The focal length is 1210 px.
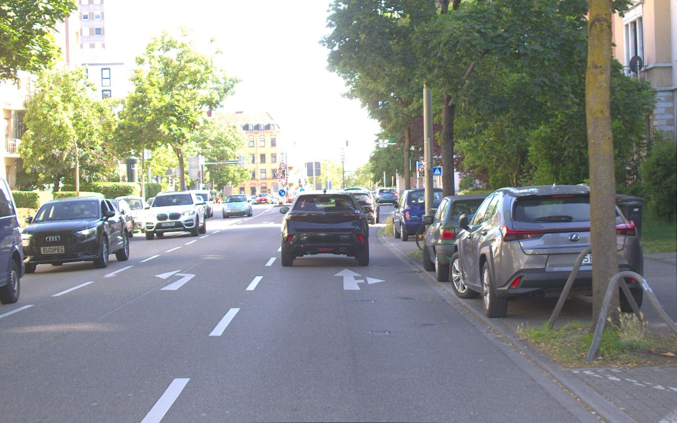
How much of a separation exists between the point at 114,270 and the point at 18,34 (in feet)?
16.8

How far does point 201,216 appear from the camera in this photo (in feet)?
140

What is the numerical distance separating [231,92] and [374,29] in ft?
145

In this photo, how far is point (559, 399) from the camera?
8.94 meters

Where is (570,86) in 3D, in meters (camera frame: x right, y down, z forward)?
(4.13, -2.12, 21.31)

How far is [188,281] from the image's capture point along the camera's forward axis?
20429 millimetres

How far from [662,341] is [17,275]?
9488mm

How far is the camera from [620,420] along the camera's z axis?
8.04 m

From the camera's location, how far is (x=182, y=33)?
2694 inches

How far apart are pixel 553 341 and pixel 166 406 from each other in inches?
174

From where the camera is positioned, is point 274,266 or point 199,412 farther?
point 274,266

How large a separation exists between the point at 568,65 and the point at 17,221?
1040 centimetres

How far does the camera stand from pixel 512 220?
1363 centimetres

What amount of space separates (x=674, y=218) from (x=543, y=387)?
24.2 metres

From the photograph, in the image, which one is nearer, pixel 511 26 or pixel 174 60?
pixel 511 26

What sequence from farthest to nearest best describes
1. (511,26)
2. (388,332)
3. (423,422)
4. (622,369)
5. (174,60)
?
(174,60), (511,26), (388,332), (622,369), (423,422)

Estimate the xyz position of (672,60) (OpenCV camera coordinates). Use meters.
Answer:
(12.24, -5.31, 43.99)

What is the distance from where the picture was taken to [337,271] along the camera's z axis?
74.3 feet

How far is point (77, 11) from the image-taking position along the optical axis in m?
22.2

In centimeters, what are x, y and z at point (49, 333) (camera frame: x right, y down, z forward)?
(-312, 137, 1314)

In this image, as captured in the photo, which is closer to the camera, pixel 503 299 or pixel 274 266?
pixel 503 299

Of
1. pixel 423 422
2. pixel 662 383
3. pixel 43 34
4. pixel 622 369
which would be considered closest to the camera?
pixel 423 422

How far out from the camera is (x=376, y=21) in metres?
23.9
